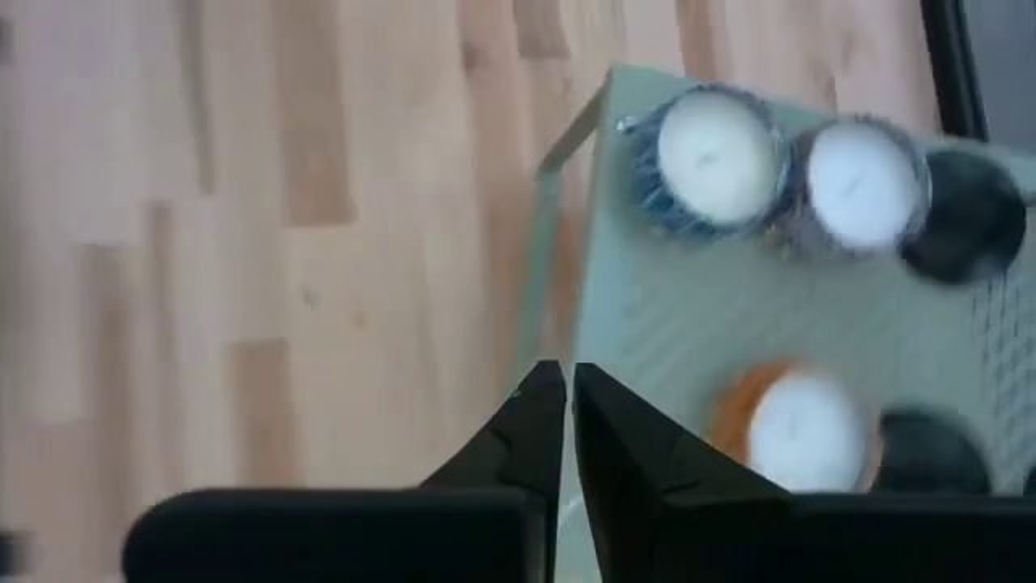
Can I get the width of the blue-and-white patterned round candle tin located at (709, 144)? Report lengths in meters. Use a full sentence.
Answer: From the image, the width of the blue-and-white patterned round candle tin located at (709, 144) is estimated at 0.066m.
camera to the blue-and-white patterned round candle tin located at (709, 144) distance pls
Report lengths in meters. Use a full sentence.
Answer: The distance between the camera and the blue-and-white patterned round candle tin located at (709, 144) comes out to 0.214m.
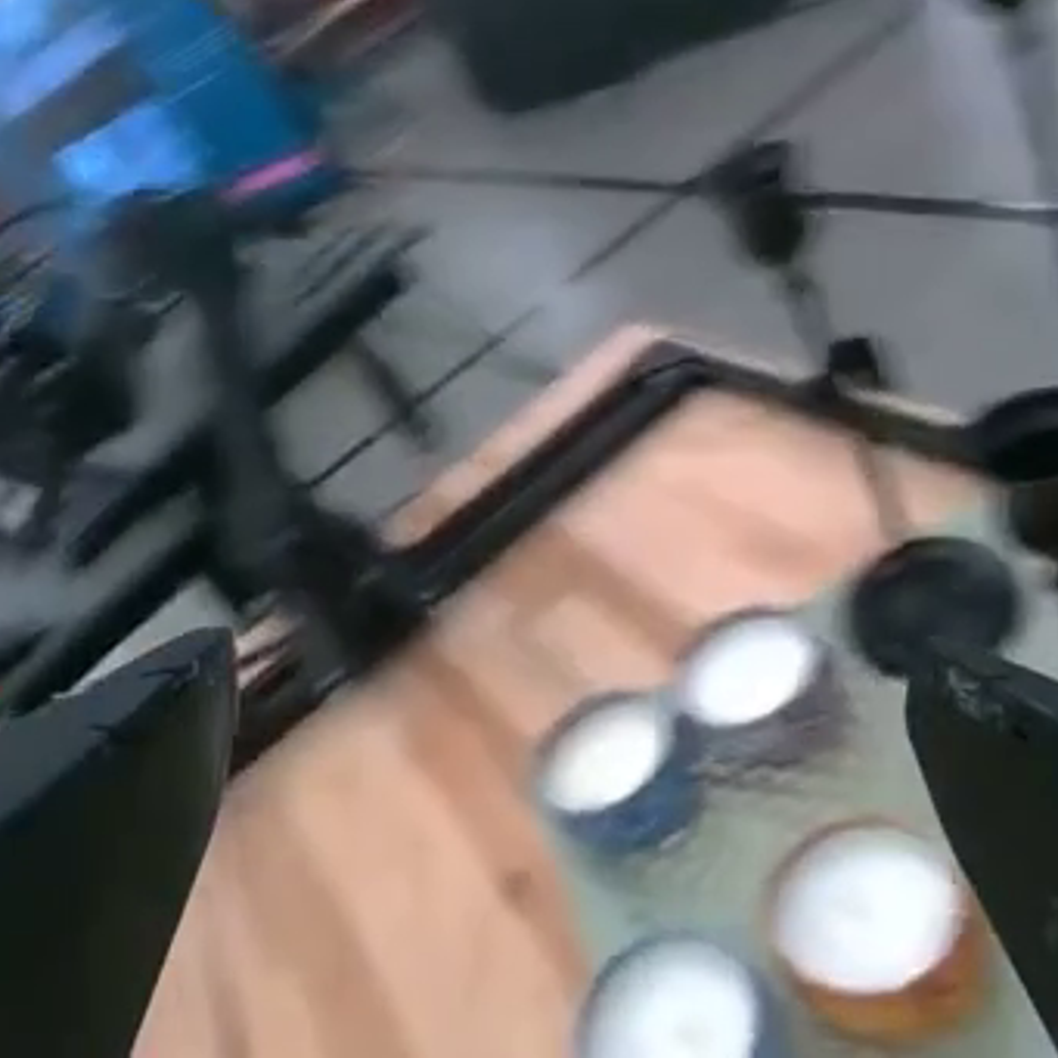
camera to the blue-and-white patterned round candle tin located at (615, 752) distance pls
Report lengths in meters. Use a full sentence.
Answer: The distance between the camera and the blue-and-white patterned round candle tin located at (615, 752) comes out to 0.392m.
